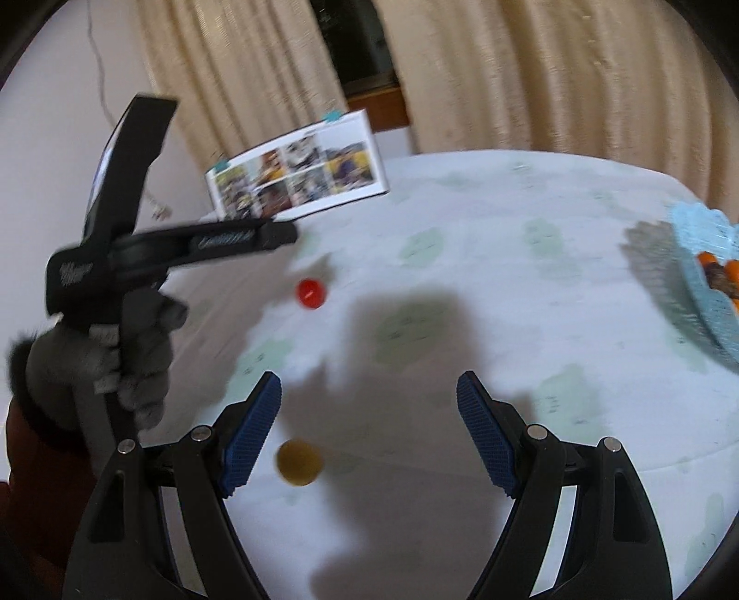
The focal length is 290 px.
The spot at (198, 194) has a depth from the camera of 36.0 inches.
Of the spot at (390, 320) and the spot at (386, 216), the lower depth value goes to the spot at (390, 320).
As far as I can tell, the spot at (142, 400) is 4.6 inches from the camera.
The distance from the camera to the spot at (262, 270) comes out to 13.3 inches.
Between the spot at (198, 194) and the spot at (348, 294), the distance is 39.8 inches.
